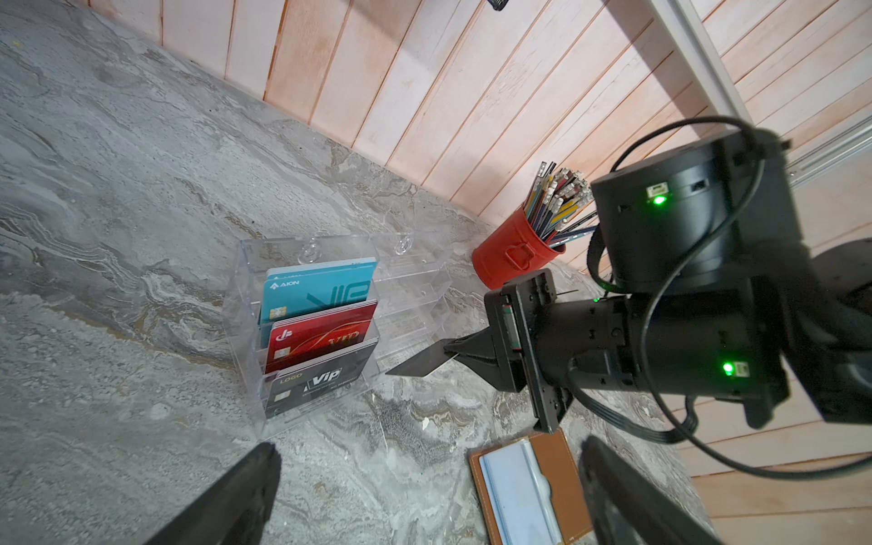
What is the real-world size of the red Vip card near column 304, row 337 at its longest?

8 cm

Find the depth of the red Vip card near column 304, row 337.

22 cm

